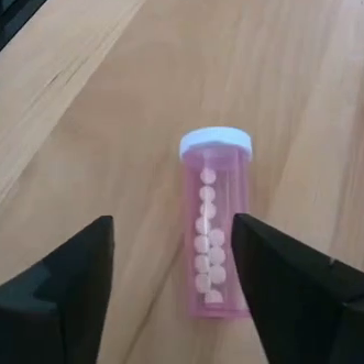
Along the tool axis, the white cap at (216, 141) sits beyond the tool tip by 2 cm.
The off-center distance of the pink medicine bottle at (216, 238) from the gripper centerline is 2 cm to the right.
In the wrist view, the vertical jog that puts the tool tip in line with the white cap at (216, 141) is 2 cm up.
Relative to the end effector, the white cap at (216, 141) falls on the right.
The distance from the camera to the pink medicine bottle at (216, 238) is 13 cm.
